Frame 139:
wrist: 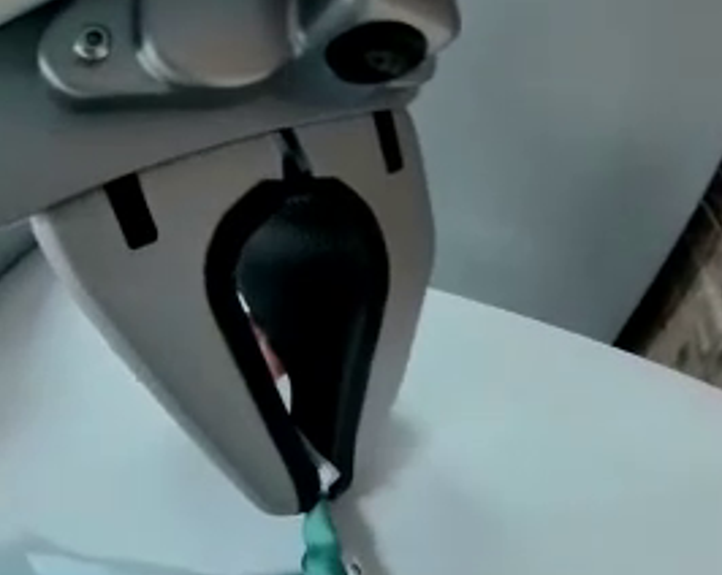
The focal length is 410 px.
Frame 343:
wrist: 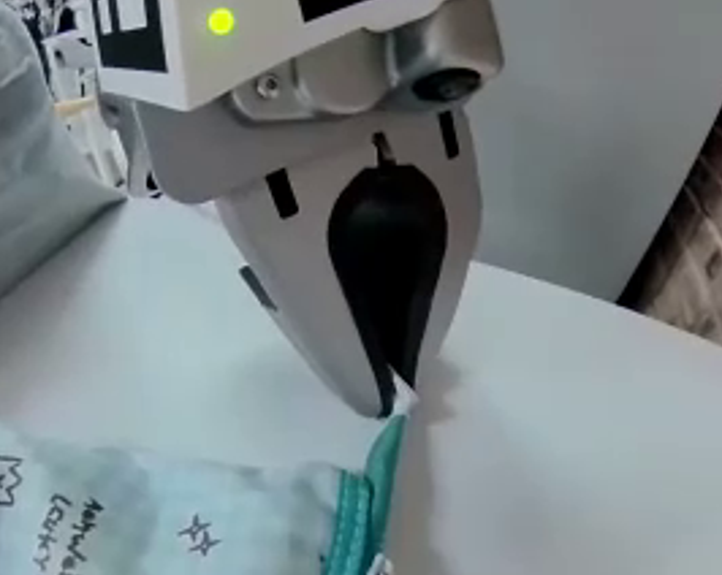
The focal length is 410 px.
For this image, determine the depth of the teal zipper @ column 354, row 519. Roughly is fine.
It's roughly 113 mm from the lens.

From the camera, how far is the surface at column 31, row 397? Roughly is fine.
174 mm or so.

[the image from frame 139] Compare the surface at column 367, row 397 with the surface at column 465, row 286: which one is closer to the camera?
It's the surface at column 367, row 397.

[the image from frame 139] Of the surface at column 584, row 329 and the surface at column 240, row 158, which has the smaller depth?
Going with the surface at column 240, row 158.

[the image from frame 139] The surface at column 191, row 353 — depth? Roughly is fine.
I'd estimate 100 mm.

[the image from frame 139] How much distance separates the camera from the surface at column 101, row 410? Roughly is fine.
I'd say 155 mm.

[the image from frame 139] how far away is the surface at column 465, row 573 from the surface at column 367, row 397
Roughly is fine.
I'd say 66 mm.

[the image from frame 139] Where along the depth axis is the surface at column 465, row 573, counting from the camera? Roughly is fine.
Its depth is about 105 mm.

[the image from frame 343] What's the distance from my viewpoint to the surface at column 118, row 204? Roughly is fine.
The camera is 331 mm from the surface at column 118, row 204.

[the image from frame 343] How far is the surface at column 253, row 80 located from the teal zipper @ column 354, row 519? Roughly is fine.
Approximately 124 mm.

